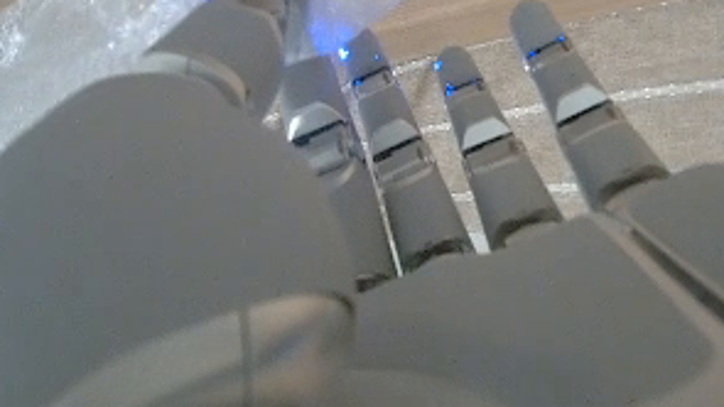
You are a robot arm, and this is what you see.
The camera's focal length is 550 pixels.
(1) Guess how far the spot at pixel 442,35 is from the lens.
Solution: 74.7 centimeters
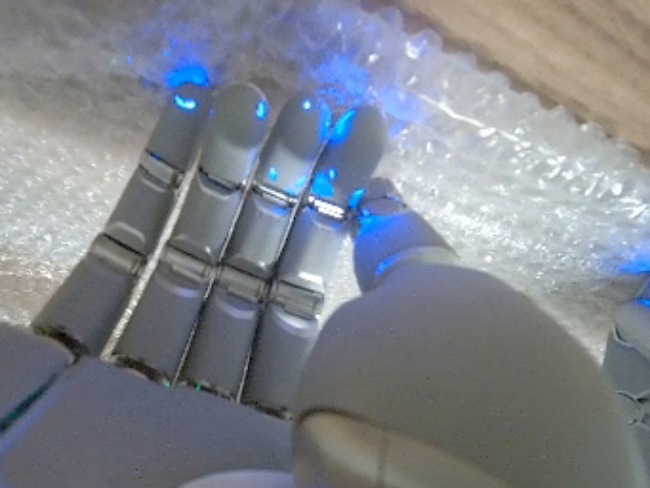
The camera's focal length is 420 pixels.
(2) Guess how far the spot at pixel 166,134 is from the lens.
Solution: 10.7 centimeters
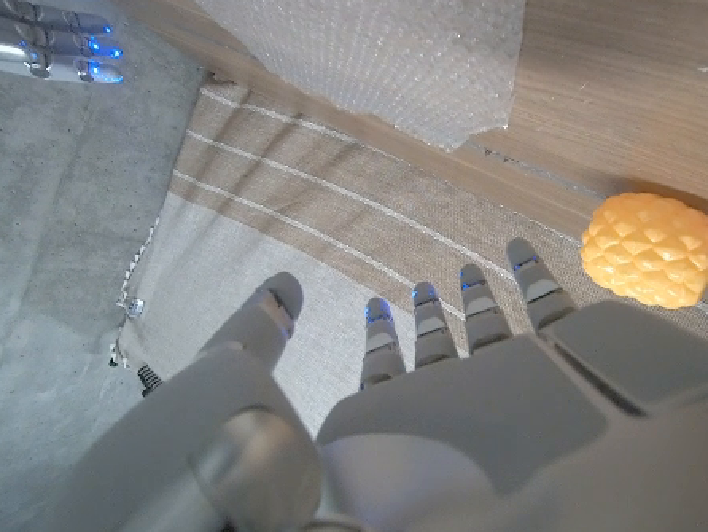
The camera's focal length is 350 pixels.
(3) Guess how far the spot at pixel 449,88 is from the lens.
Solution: 30.2 centimeters
